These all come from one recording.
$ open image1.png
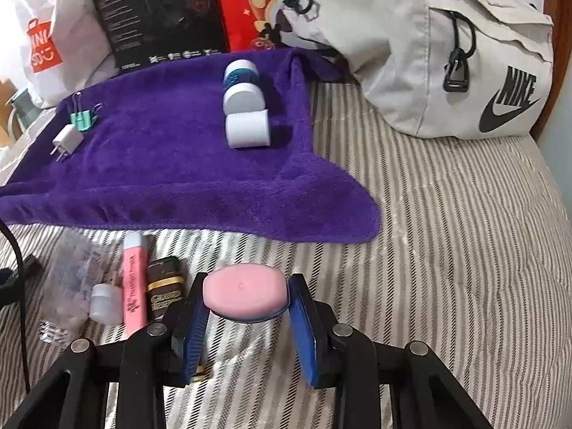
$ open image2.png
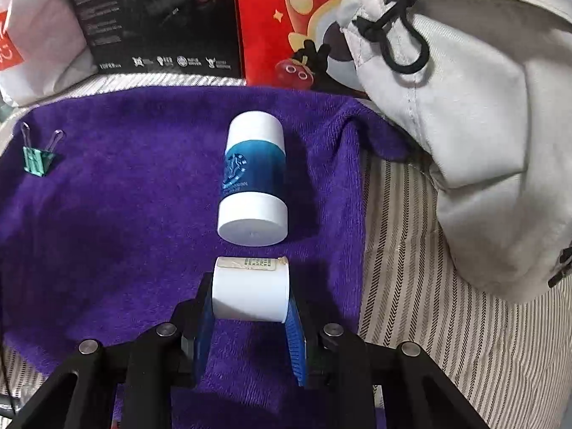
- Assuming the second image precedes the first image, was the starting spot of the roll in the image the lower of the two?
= yes
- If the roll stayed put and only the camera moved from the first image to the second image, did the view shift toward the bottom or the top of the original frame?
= the top
